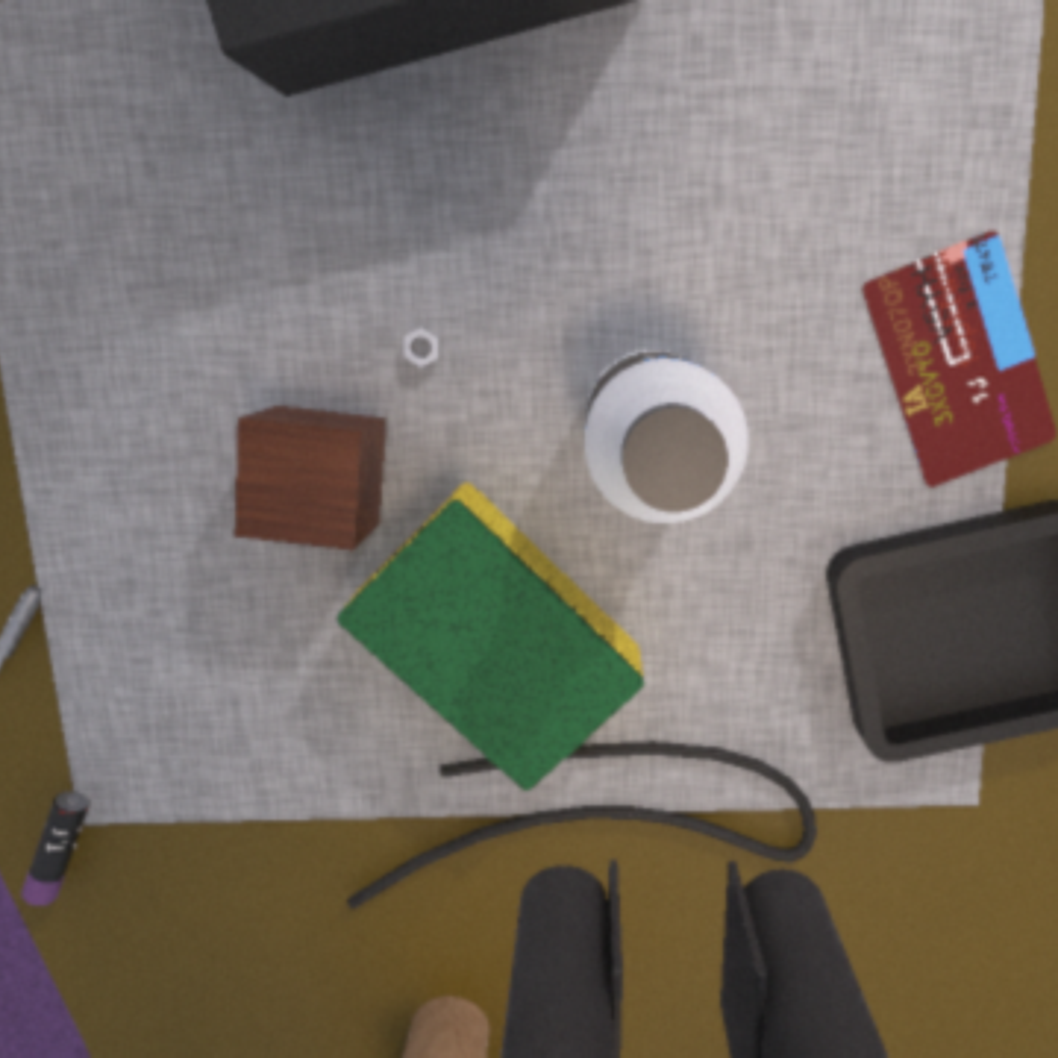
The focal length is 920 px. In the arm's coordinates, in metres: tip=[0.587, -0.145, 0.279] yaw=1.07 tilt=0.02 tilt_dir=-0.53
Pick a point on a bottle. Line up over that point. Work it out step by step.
Bottle: pixel (662, 439)
Going straight down, the gripper lands at: (613, 477)
Error right in the picture ~ 0.010 m
Error up in the picture ~ 0.031 m
Picture right, in the arm's axes = (cos(yaw), sin(yaw)) = (cos(1.07), sin(1.07)) = (0.480, 0.877)
Picture up, in the arm's axes = (-sin(yaw), cos(yaw)) = (-0.877, 0.480)
Move = error right * picture right + error up * picture up = 0.010 * (0.480, 0.877) + 0.031 * (-0.877, 0.480) = (-0.022, 0.024) m
Target = tip + move = (0.587, -0.145) + (-0.022, 0.024) = (0.565, -0.121) m
Distance to move = sqrt((-0.022)**2 + 0.024**2) = 0.033 m
Lined up to begin with (within 0.02 m)? 0.033 >= 0.02, so no
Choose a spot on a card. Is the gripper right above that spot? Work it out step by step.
Card: pixel (959, 360)
Going straight down, the gripper lands at: (613, 477)
Error right in the picture ~ 0.132 m
Error up in the picture ~ 0.050 m
Picture right, in the arm's axes = (cos(yaw), sin(yaw)) = (cos(1.07), sin(1.07)) = (0.480, 0.877)
Picture up, in the arm's axes = (-sin(yaw), cos(yaw)) = (-0.877, 0.480)
Move = error right * picture right + error up * picture up = 0.132 * (0.480, 0.877) + 0.050 * (-0.877, 0.480) = (0.020, 0.140) m
Target = tip + move = (0.587, -0.145) + (0.020, 0.140) = (0.607, -0.005) m
Distance to move = sqrt(0.020**2 + 0.140**2) = 0.141 m
Lined up (within 0.02 m)? 0.141 >= 0.02, so no
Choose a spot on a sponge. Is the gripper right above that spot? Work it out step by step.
Sponge: pixel (495, 639)
Going straight down, the gripper lands at: (613, 477)
Error right in the picture ~ -0.044 m
Error up in the picture ~ -0.055 m
Picture right, in the arm's axes = (cos(yaw), sin(yaw)) = (cos(1.07), sin(1.07)) = (0.480, 0.877)
Picture up, in the arm's axes = (-sin(yaw), cos(yaw)) = (-0.877, 0.480)
Move = error right * picture right + error up * picture up = -0.044 * (0.480, 0.877) + (-0.055) * (-0.877, 0.480) = (0.027, -0.065) m
Target = tip + move = (0.587, -0.145) + (0.027, -0.065) = (0.614, -0.210) m
Distance to move = sqrt(0.027**2 + (-0.065)**2) = 0.070 m
Lined up (within 0.02 m)? 0.070 >= 0.02, so no
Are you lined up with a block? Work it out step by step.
Block: pixel (310, 477)
Going straight down, the gripper lands at: (613, 477)
Error right in the picture ~ -0.109 m
Error up in the picture ~ 0.005 m
Picture right, in the arm's axes = (cos(yaw), sin(yaw)) = (cos(1.07), sin(1.07)) = (0.480, 0.877)
Picture up, in the arm's axes = (-sin(yaw), cos(yaw)) = (-0.877, 0.480)
Move = error right * picture right + error up * picture up = -0.109 * (0.480, 0.877) + 0.005 * (-0.877, 0.480) = (-0.057, -0.093) m
Target = tip + move = (0.587, -0.145) + (-0.057, -0.093) = (0.530, -0.238) m
Distance to move = sqrt((-0.057)**2 + (-0.093)**2) = 0.109 m
Lined up (within 0.02 m)? 0.109 >= 0.02, so no
